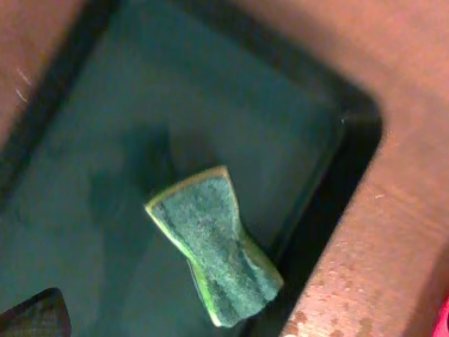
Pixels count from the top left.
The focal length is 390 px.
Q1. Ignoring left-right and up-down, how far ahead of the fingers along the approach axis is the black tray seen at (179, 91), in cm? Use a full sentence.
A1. Counting only the direction the gripper points, the black tray seen at (179, 91) is ahead of the jaw tips by 17.6 centimetres.

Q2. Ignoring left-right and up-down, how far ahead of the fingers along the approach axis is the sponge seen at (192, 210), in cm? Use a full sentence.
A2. Counting only the direction the gripper points, the sponge seen at (192, 210) is ahead of the jaw tips by 12.4 centimetres.

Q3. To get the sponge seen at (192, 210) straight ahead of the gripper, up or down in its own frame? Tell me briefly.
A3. The gripper should go down.

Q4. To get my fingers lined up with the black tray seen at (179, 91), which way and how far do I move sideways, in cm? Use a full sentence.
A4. The left/right displacement of the black tray seen at (179, 91) relative to the tool tip is 5.3 centimetres left.

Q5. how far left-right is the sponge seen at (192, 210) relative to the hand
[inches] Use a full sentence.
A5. The side offset from the fingertips to the sponge seen at (192, 210) works out to 1.6 inches left.

